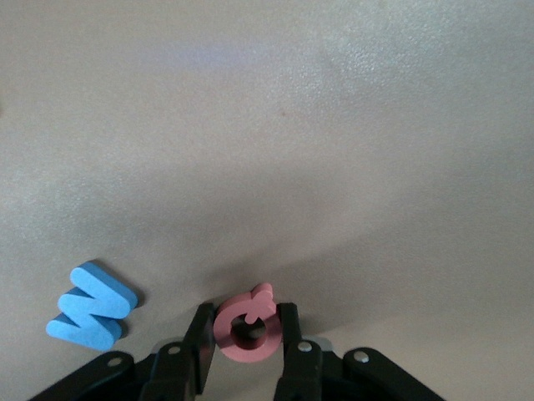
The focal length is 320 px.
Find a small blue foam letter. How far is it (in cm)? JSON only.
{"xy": [101, 300], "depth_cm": 14.9}
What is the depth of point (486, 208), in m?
0.15
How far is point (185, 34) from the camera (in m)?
0.13
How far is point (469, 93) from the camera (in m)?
0.14
